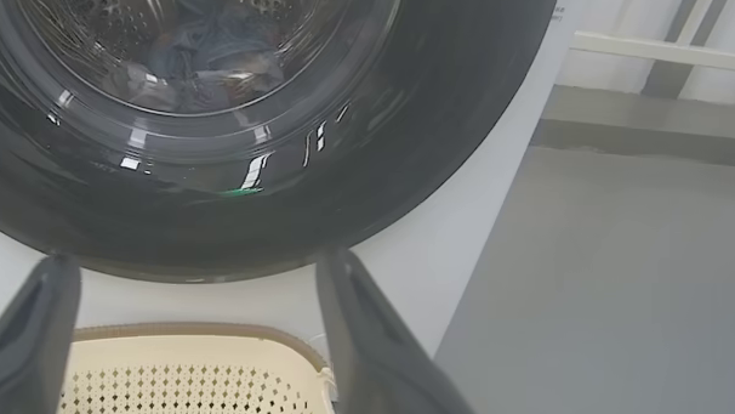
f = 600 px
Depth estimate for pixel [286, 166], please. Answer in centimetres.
about 46.4cm
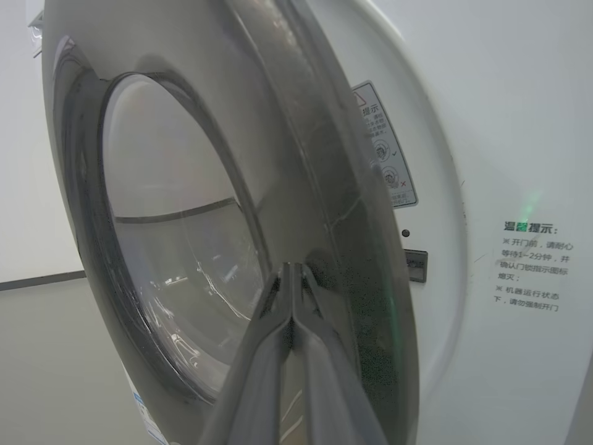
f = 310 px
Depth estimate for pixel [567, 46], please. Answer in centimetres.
about 10.4cm
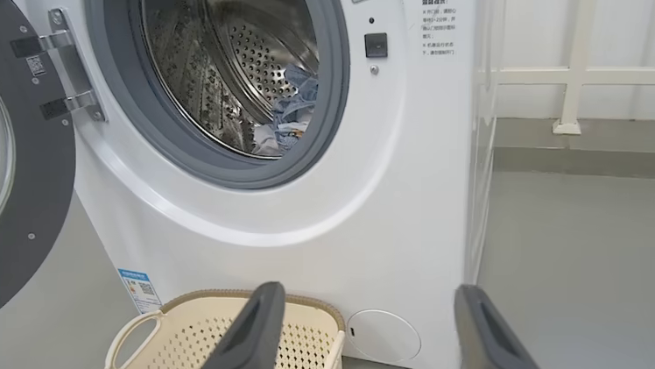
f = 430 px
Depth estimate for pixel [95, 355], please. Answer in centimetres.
about 73.6cm
